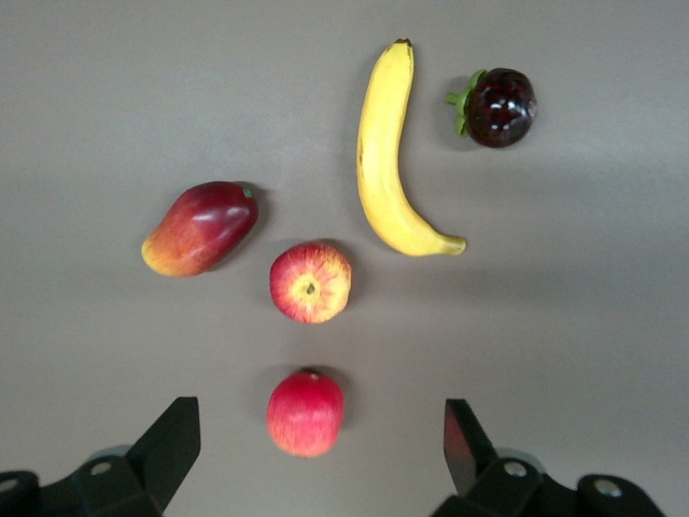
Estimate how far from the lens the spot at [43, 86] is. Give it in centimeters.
40.5 centimeters
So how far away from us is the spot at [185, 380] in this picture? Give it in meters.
0.467 meters
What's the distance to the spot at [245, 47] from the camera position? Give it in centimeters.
38.0 centimeters
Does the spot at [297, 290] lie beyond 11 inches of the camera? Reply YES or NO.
YES
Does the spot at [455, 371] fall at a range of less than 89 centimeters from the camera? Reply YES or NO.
YES
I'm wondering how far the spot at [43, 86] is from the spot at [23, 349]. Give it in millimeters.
292 millimeters
